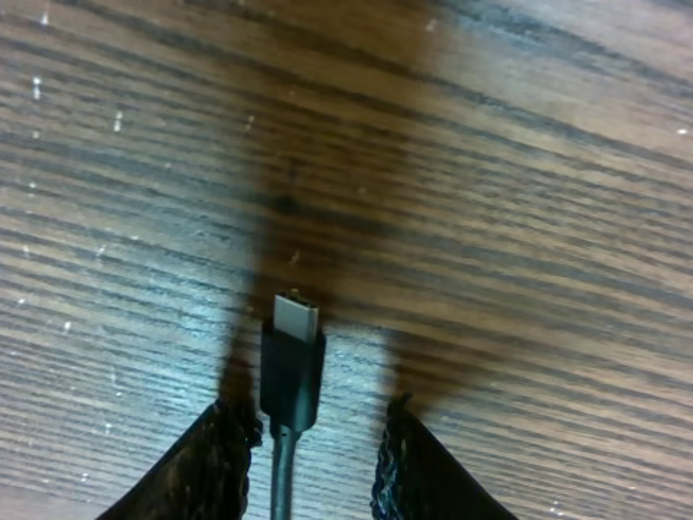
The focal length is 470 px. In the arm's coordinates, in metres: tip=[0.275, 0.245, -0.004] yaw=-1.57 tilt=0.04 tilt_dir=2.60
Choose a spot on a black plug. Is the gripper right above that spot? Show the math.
Black plug: pixel (292, 338)
Where the gripper would land: (318, 424)
Offset right in the picture: about -0.005 m
Offset up in the picture: about 0.022 m
Picture right, in the arm's axes = (cos(yaw), sin(yaw)) = (cos(-1.57), sin(-1.57)) = (0.001, -1.000)
Picture up, in the arm's axes = (-sin(yaw), cos(yaw)) = (1.000, 0.001)
Move = offset right * picture right + offset up * picture up = -0.005 * (0.001, -1.000) + 0.022 * (1.000, 0.001) = (0.022, 0.005) m
Goal = tip + move = (0.275, 0.245) + (0.022, 0.005) = (0.297, 0.250) m
Distance to move = sqrt(0.022^2 + 0.005^2) = 0.023 m
Lined up (within 0.02 m)? 0.023 >= 0.02, so no
